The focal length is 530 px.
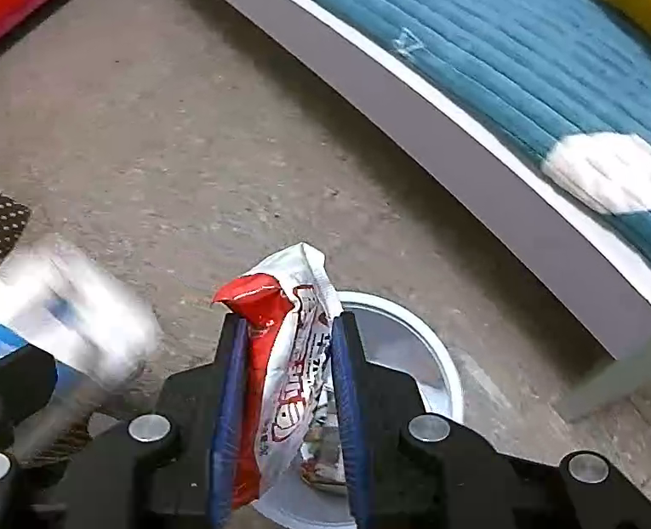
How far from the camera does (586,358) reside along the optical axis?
2.268ft

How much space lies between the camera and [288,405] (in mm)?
113

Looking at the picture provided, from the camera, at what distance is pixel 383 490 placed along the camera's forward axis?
0.074 metres

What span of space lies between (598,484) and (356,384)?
0.156ft

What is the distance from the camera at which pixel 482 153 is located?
42.0 cm

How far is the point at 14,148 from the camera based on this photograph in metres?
1.093

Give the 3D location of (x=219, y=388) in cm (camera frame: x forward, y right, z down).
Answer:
(9.4, -1.9, 2.3)

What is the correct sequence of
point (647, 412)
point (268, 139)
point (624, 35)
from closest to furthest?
point (624, 35)
point (647, 412)
point (268, 139)

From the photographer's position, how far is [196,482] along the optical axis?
0.074 m

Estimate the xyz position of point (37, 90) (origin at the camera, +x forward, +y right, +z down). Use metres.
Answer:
(1.160, -0.745, -0.436)

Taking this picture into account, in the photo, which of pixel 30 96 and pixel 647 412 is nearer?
pixel 647 412

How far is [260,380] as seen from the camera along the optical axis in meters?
0.111

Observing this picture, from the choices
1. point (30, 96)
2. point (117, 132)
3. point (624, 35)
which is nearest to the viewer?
point (624, 35)

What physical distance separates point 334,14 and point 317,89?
1.592 ft

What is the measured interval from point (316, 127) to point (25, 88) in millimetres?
842

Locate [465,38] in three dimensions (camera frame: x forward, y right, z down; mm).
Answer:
(409, 123, -190)

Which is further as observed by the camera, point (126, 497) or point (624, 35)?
point (624, 35)

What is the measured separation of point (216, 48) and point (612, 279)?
3.198 feet

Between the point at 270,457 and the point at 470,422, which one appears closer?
the point at 270,457

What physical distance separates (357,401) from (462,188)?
442 millimetres

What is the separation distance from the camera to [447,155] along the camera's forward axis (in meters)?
0.480

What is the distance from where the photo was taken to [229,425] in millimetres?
88

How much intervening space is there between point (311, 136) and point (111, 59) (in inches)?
23.52
